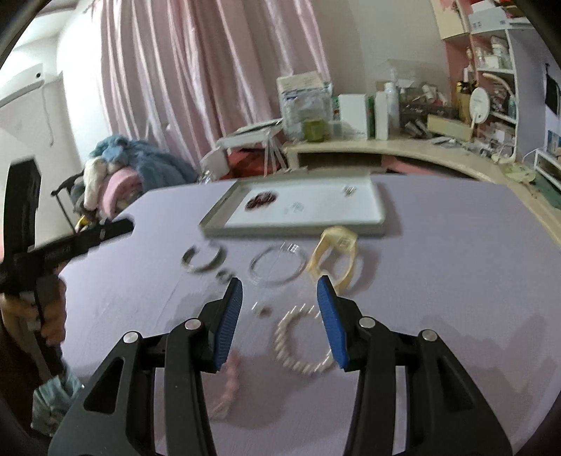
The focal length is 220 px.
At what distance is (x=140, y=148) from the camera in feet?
3.49

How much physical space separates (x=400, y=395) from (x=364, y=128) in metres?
0.84

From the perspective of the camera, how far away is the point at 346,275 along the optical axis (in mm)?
219

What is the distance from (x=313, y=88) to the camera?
0.79m

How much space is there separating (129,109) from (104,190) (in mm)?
702

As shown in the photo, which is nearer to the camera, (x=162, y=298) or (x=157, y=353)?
(x=157, y=353)

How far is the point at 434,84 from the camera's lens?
708 millimetres

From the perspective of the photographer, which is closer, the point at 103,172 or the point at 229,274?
the point at 229,274

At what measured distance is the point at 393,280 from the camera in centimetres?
22.5

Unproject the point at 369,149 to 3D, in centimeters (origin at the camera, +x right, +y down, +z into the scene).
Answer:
(31.8, -27.8, 69.1)

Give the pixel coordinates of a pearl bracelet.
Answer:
(298, 344)

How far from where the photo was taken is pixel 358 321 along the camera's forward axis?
0.256ft

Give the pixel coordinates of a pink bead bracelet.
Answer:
[231,379]

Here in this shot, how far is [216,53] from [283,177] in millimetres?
1017

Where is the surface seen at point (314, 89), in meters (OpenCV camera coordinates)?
(0.144, -0.581, 0.771)

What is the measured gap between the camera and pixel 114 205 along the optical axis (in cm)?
86.1

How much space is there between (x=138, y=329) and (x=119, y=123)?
176.2cm

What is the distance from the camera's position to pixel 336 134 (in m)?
0.80

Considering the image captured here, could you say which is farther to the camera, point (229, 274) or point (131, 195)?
point (131, 195)
